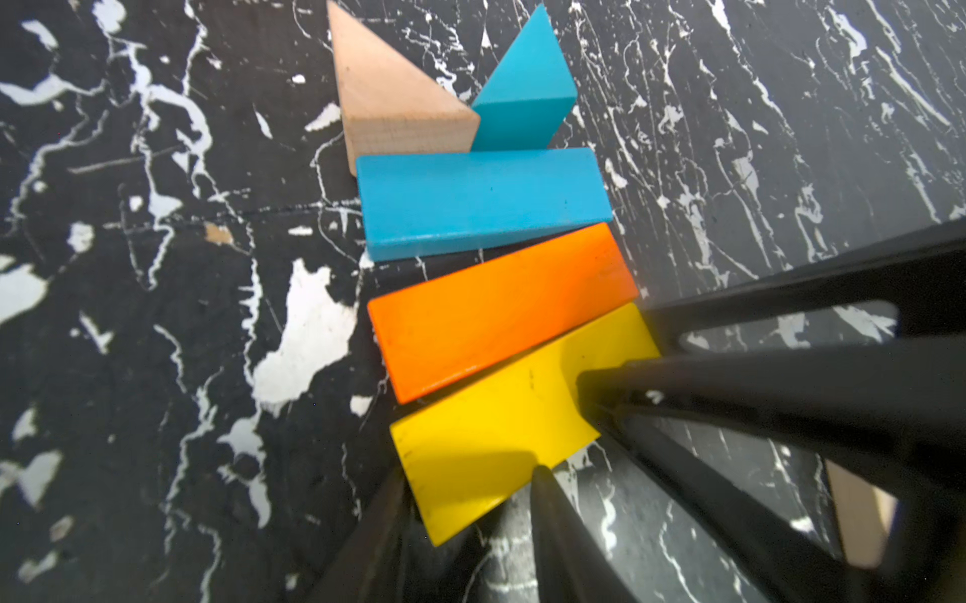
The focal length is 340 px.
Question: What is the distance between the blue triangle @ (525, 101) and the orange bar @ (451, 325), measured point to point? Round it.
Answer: Just about 7 centimetres.

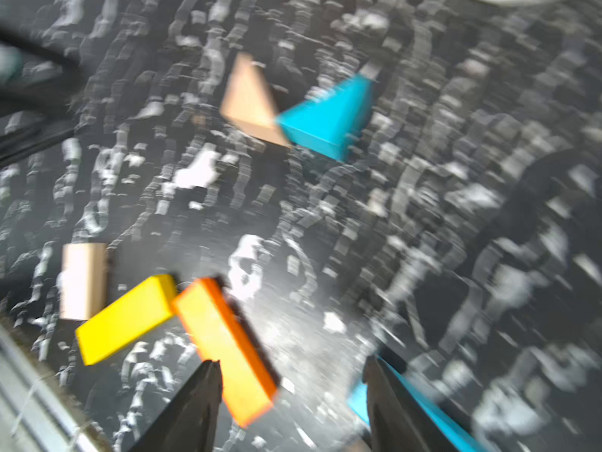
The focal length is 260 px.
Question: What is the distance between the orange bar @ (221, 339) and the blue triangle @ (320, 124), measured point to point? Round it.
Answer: Just about 14 centimetres.

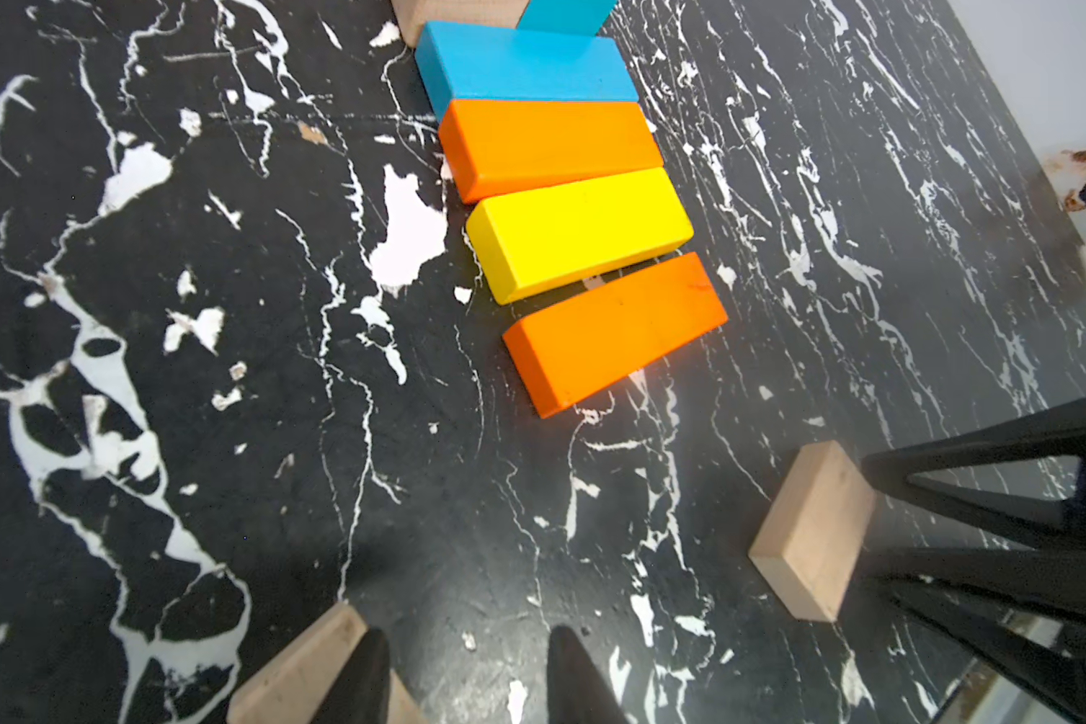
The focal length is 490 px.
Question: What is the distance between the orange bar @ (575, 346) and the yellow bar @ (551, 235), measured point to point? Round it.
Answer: Just about 4 centimetres.

